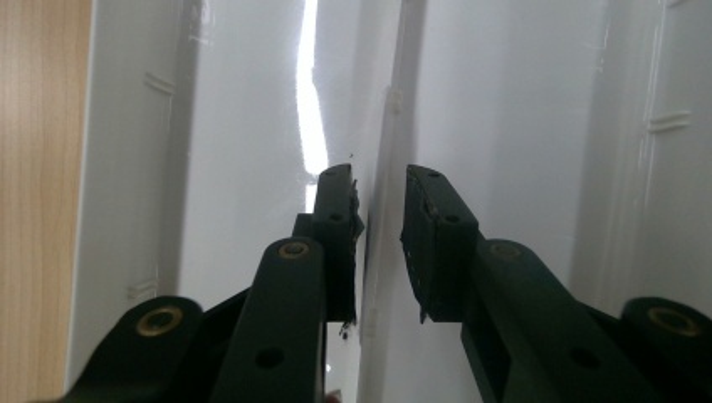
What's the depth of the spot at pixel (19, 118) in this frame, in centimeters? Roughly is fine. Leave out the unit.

26

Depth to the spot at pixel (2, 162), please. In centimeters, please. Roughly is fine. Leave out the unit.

27

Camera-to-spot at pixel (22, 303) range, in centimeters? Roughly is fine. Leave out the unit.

27

